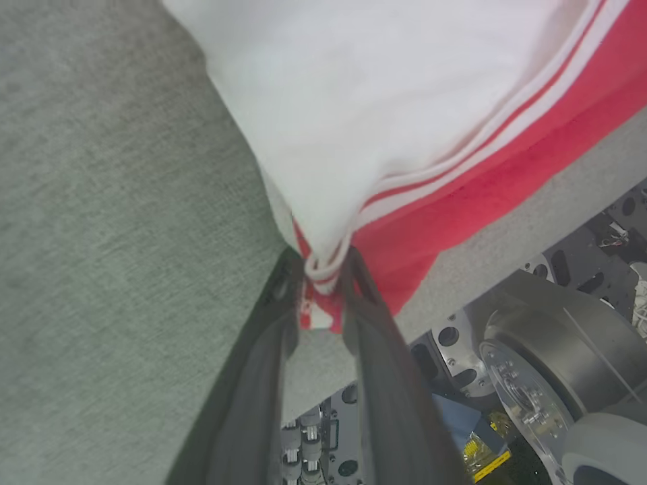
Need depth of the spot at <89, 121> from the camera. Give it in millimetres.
83 millimetres
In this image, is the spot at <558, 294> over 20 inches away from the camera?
no
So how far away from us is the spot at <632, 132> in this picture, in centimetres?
15.0 centimetres
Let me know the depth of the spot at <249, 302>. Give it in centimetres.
11.7 centimetres
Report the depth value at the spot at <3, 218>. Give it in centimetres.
8.5 centimetres
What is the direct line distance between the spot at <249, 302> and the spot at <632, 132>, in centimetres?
19.5 centimetres
